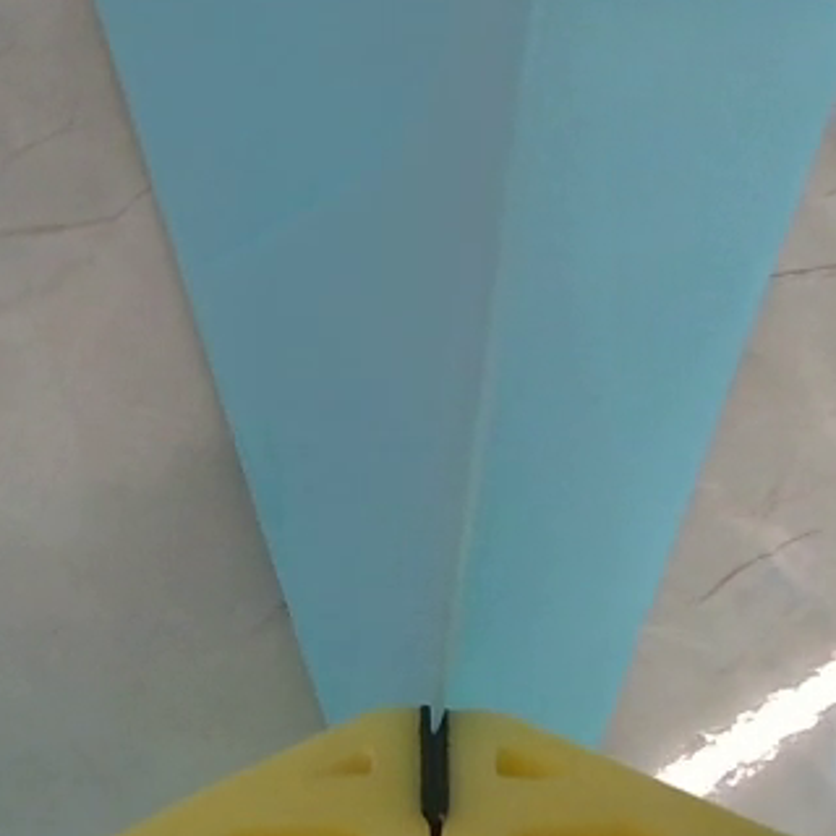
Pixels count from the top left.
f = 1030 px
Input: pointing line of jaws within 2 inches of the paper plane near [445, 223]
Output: yep
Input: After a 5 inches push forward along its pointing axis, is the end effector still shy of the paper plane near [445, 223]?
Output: nope
